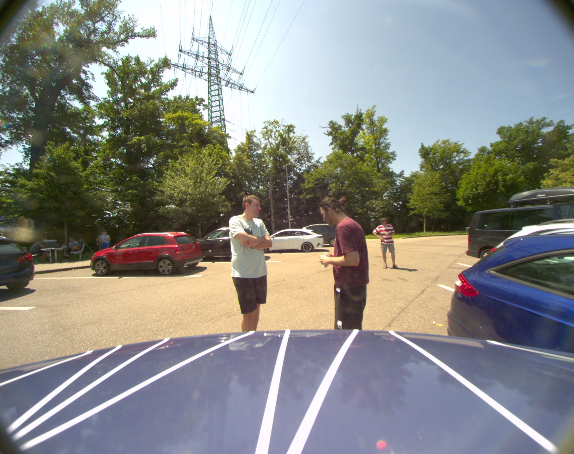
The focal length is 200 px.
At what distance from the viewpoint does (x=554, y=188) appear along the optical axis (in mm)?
14356

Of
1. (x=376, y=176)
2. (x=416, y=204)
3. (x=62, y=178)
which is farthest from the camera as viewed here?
(x=376, y=176)

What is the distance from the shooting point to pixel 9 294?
5557 millimetres

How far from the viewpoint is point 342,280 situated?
5.46 feet

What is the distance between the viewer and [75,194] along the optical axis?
1191 centimetres

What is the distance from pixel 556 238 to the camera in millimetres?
3084

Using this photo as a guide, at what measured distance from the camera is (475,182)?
25.2m

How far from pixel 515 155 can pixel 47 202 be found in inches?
2949

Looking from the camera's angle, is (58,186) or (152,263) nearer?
(152,263)

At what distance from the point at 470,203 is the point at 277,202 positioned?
24752 millimetres

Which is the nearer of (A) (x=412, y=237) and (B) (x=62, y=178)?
(B) (x=62, y=178)

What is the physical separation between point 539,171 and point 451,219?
30705 mm

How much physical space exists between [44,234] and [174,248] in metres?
17.9

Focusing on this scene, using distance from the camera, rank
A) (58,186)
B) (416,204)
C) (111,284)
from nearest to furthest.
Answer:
(111,284) → (58,186) → (416,204)

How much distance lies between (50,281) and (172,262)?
15.2 feet

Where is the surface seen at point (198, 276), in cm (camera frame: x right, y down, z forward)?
(-318, 169, 718)

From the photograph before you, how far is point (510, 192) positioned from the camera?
77.6 feet

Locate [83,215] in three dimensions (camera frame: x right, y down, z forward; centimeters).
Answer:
(-1216, -83, 1199)

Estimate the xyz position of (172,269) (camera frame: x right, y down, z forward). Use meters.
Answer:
(-3.82, 1.34, 6.68)

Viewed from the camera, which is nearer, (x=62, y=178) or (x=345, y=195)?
(x=62, y=178)

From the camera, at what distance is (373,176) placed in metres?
31.7

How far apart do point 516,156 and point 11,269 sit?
7379 centimetres

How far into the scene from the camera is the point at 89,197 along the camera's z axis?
42.0 feet
